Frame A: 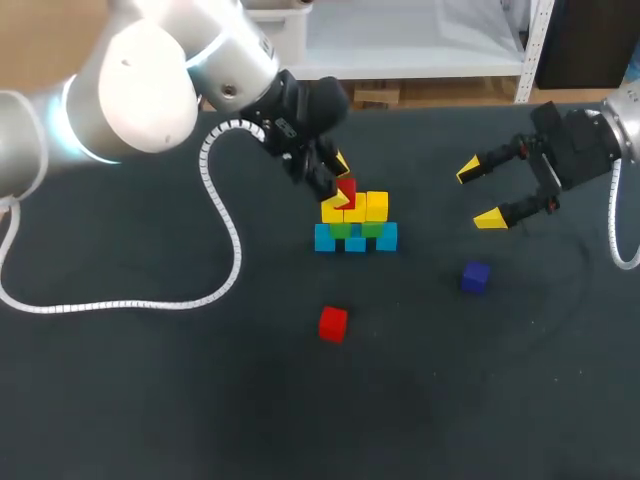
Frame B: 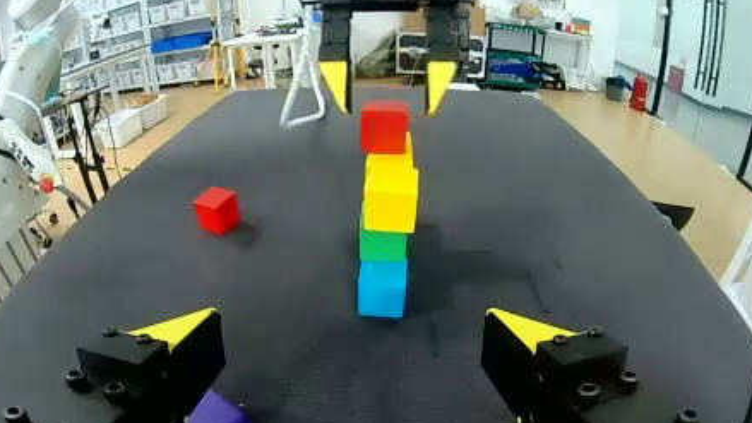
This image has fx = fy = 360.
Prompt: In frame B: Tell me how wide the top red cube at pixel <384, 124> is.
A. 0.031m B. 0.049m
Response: A.

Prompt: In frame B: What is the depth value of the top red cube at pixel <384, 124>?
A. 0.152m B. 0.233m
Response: B.

